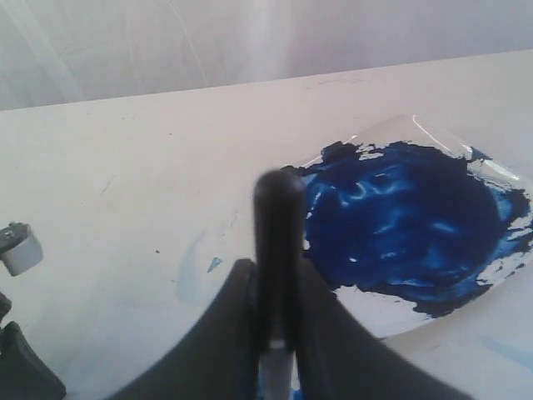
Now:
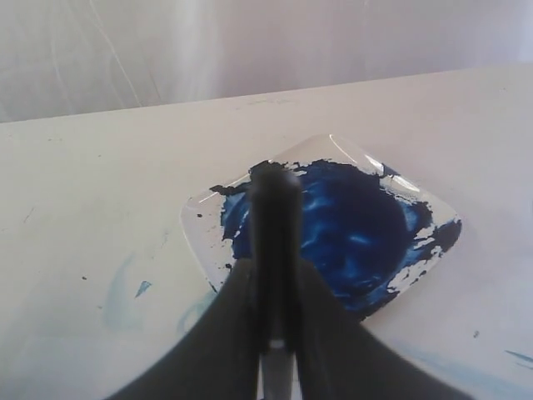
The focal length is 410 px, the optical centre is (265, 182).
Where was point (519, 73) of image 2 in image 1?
out of view
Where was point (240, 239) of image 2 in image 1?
[310, 221]
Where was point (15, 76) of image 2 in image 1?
[92, 57]
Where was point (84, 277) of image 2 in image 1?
[157, 251]
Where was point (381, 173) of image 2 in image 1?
[468, 157]
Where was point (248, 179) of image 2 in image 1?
[320, 160]
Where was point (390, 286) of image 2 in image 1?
[479, 278]
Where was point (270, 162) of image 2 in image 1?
[343, 143]
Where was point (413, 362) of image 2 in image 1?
[507, 363]
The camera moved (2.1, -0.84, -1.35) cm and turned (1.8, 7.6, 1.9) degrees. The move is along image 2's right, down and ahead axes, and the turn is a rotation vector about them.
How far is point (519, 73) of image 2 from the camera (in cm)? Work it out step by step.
In image 1: out of view, so can't triangulate
Depth ~ 60.2 cm
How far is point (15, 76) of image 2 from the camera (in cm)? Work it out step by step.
In image 1: (92, 57)
Lens distortion: small
Corrected for the turn = (92, 57) rotated by (-1.8, -7.6, -1.9) degrees = (21, 70)
Parallax in x = 21 - 15 = 6 px, too small to triangulate
Depth ~ 84.4 cm
